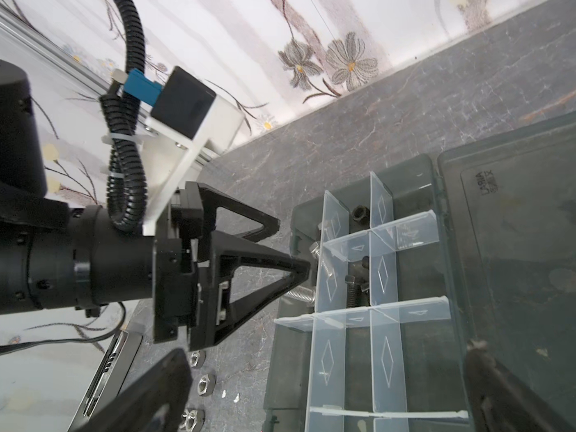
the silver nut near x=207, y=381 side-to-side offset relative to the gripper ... 6.6 in left
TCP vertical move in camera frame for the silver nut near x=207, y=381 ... Down
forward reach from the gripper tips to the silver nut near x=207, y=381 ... 7.5 in
